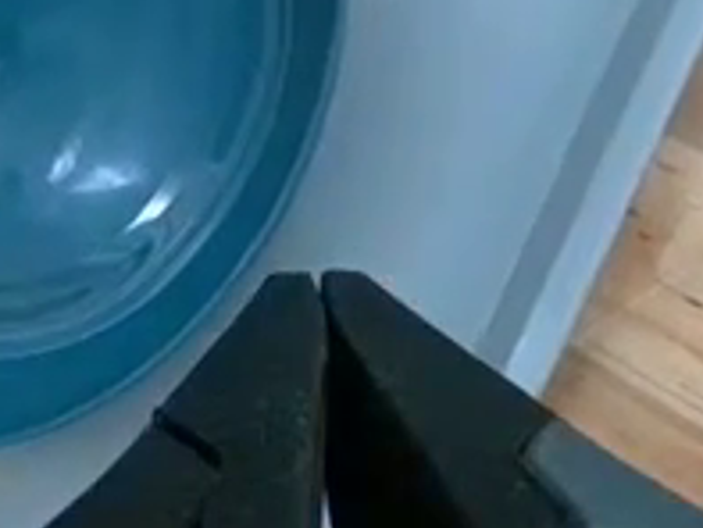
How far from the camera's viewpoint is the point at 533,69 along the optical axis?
0.30 m

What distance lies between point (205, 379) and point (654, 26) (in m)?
0.23

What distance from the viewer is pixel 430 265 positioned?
0.31 meters

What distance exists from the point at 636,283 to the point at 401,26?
0.09 metres

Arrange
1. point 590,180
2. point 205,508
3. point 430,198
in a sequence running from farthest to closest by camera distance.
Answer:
1. point 430,198
2. point 590,180
3. point 205,508

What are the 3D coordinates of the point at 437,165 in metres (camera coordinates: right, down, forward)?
(0.022, -0.027, 0.311)

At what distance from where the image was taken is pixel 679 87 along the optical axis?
0.28 m

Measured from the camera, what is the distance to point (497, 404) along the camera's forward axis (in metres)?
0.08

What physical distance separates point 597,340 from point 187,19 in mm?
148

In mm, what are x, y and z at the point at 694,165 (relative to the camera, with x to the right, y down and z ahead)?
(82, -25, 291)

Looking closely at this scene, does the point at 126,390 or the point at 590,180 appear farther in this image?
the point at 126,390

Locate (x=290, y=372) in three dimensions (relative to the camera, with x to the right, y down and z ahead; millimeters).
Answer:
(-5, 7, 83)

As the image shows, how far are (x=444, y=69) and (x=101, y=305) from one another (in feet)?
0.39

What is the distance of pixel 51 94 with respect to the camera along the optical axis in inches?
13.87

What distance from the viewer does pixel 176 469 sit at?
68 mm

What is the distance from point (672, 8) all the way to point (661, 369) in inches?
3.37

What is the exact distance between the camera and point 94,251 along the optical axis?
0.34 m

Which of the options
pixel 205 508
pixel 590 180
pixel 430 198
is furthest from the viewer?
pixel 430 198

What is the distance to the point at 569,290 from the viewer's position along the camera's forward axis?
27.8 centimetres

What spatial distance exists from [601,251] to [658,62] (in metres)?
0.05

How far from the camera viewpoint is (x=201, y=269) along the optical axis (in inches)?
12.60
